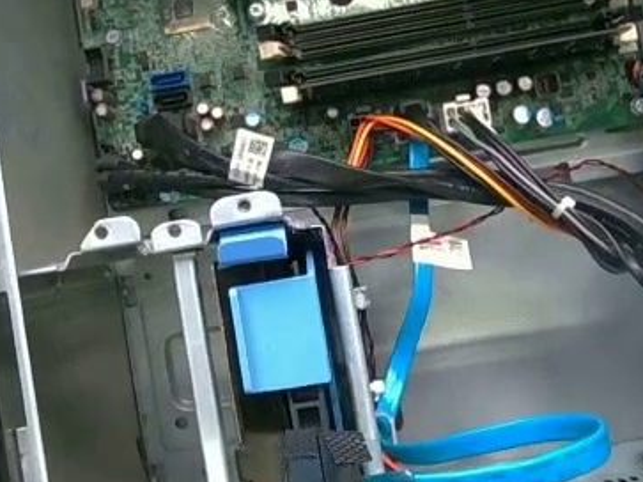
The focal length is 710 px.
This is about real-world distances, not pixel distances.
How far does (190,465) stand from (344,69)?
19.2 cm

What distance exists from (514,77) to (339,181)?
0.11 meters

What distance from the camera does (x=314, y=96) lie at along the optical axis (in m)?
0.30

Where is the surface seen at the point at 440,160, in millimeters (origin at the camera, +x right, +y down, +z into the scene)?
(45, -31, 271)

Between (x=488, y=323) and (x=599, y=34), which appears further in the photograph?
(x=488, y=323)

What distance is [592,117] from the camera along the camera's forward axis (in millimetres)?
311

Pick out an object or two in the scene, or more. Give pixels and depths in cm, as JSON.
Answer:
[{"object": "disk", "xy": [278, 334], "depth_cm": 17.2}]

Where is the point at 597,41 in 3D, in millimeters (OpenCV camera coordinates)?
(114, -82, 292)

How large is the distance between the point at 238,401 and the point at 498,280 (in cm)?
18.6

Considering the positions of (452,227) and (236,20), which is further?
(236,20)

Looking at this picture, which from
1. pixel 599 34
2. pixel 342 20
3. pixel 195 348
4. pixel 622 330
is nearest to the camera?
pixel 195 348

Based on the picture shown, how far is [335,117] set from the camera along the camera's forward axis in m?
0.30

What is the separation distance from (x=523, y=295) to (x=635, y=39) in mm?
120

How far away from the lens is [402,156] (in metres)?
0.30

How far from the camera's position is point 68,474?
22.9 cm

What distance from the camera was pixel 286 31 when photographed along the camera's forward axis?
29.4 cm

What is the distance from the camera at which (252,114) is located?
303mm

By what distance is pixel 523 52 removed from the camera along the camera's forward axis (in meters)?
0.28
